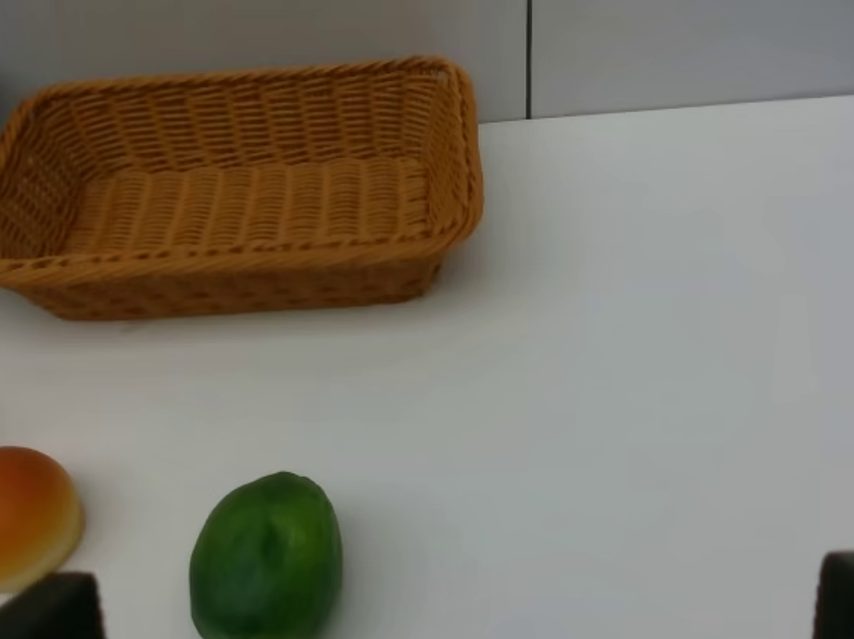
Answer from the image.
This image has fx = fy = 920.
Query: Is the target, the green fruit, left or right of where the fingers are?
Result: left
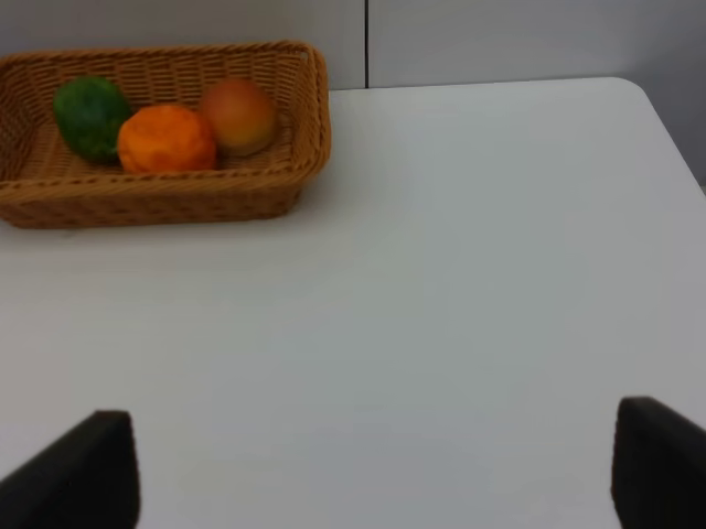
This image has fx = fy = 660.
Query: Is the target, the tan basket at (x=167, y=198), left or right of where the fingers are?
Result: left
